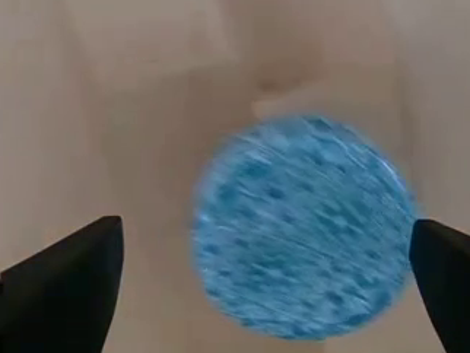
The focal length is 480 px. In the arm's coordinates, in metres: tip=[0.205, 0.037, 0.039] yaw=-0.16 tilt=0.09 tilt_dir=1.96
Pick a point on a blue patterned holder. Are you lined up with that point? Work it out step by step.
Blue patterned holder: at (304, 197)
Going straight down, the gripper lands at: (271, 215)
Offset right in the image: about 0.008 m
Offset up in the image: about 0.005 m
Image right, in the arm's axes = (cos(yaw), sin(yaw)) = (cos(-0.16), sin(-0.16)) = (0.987, -0.159)
Image up, in the arm's axes = (-sin(yaw), cos(yaw)) = (0.159, 0.987)
Move = offset right * image right + offset up * image up = 0.008 * (0.987, -0.159) + 0.005 * (0.159, 0.987) = (0.009, 0.004) m
Target = tip + move = (0.205, 0.037) + (0.009, 0.004) = (0.214, 0.041) m
Distance to move = sqrt(0.009^2 + 0.004^2) = 0.010 m
Lined up (within 0.02 m)? 0.010 < 0.02, so yes
